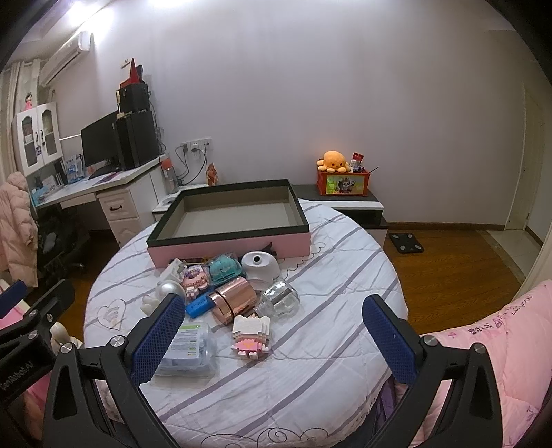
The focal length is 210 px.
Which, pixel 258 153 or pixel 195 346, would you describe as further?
pixel 258 153

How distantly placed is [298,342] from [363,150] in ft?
4.879

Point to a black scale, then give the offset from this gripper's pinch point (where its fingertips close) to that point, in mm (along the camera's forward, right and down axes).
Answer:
(406, 243), offset (1341, 1085, 20)

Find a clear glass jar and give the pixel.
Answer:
(281, 300)

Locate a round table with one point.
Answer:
[328,345]

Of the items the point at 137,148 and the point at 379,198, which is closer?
the point at 137,148

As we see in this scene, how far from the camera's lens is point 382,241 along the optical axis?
1300mm

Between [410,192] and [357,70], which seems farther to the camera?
[410,192]

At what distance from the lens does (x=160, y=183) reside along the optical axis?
4.372 feet

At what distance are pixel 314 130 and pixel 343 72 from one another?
488mm

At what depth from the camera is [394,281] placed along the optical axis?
29.0cm

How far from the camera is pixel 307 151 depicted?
1.383 m

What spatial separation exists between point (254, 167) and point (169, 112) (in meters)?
0.783

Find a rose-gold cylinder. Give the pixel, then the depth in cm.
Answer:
(234,302), 24.9 cm

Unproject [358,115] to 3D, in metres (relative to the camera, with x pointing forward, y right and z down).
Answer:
(1.212, 0.602, -0.834)

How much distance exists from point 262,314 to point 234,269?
0.073 metres

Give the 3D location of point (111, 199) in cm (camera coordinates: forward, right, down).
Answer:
(101.9, -98.2, -22.8)

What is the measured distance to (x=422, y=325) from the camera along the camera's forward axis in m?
0.891

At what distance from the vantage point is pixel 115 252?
1610 mm

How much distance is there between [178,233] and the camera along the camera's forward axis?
0.440 metres

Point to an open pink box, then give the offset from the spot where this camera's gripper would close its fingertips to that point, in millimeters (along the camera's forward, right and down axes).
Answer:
(228, 246), offset (210, -72, -20)

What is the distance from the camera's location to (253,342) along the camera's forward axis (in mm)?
214
